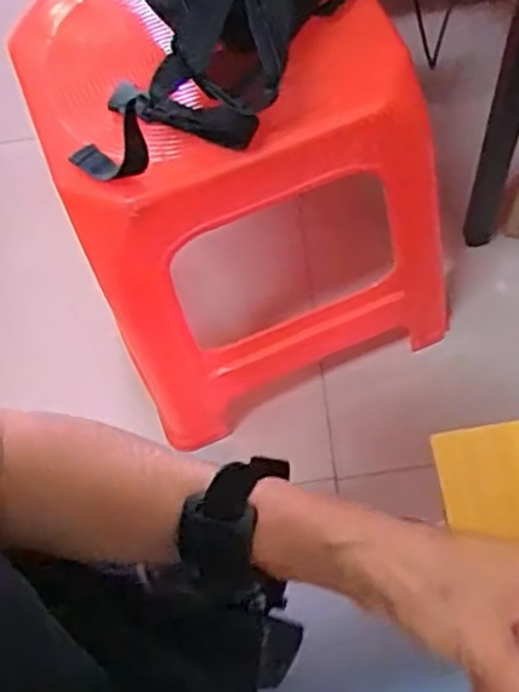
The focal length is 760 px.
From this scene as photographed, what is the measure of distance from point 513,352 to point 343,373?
291mm

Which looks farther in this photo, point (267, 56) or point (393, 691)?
point (267, 56)

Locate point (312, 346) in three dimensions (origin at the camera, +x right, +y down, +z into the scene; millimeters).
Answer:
(62, -1, 866)

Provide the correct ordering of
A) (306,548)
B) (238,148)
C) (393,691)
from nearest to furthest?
(306,548) < (393,691) < (238,148)

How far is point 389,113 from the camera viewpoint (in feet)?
1.947

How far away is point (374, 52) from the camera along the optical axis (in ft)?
1.975

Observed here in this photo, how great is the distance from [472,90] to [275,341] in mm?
502

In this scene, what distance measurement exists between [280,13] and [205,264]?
49.1 centimetres

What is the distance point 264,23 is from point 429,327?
1.617ft

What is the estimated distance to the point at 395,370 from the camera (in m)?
0.991

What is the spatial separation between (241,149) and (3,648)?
1.228 ft

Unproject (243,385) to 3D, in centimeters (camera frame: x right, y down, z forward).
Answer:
(-1.6, 4.4, 87.1)

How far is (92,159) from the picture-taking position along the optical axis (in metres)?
0.592

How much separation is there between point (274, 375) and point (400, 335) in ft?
0.647

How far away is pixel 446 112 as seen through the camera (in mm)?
1051

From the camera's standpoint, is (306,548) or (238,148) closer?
(306,548)

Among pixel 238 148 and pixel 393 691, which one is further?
pixel 238 148

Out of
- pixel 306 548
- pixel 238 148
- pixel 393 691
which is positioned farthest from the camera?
pixel 238 148

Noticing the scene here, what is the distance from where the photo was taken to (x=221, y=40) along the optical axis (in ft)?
1.947

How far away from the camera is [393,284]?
33.01 inches

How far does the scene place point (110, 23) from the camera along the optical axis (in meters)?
0.664

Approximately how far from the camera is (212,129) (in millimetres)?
577

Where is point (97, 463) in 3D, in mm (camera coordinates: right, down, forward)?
(-73, 53, 361)
